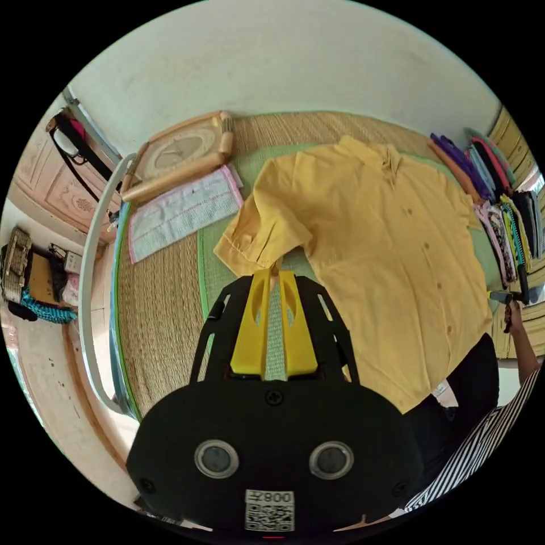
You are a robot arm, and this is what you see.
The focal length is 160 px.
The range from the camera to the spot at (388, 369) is 272 mm.
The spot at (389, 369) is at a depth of 272 mm.
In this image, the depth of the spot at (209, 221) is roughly 384 mm.
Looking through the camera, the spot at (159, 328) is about 337 mm away.
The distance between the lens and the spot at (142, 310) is 344 mm.
